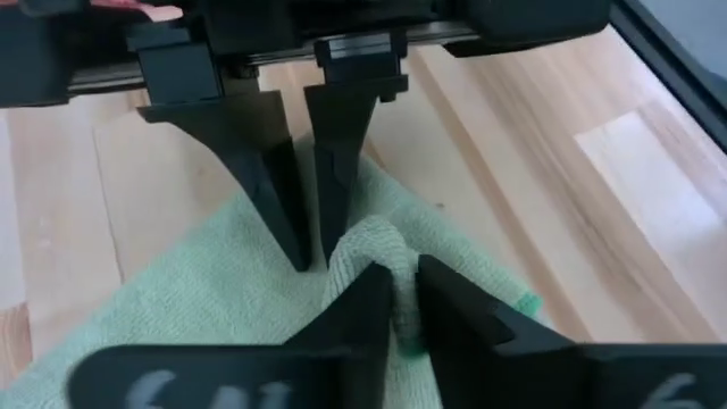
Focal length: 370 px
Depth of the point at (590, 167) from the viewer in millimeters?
168 mm, roughly.

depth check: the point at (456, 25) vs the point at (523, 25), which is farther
Probably the point at (456, 25).

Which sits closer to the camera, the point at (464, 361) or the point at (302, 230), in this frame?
That would be the point at (464, 361).

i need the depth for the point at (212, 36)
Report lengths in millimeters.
I'd say 107 mm.

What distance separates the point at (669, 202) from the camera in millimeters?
The point at (669, 202) sits about 160 mm away.

